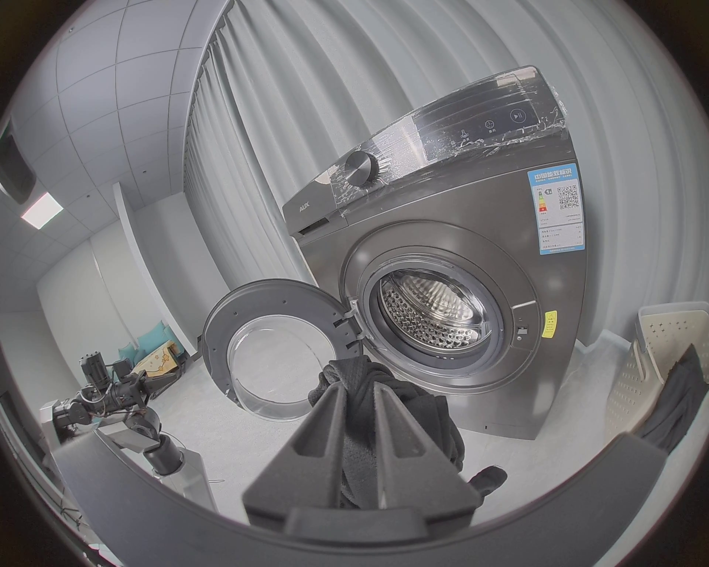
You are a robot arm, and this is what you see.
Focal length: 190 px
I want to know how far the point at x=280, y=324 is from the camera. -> 463 mm.
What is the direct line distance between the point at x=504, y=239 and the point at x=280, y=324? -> 494 mm.
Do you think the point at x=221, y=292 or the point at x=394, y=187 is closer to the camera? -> The point at x=394, y=187.
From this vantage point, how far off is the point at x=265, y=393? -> 498 mm.
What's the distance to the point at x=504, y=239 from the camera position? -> 223 mm.
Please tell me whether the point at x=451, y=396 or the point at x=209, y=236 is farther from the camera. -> The point at x=209, y=236.
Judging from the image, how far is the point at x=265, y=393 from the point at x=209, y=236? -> 3420 mm.
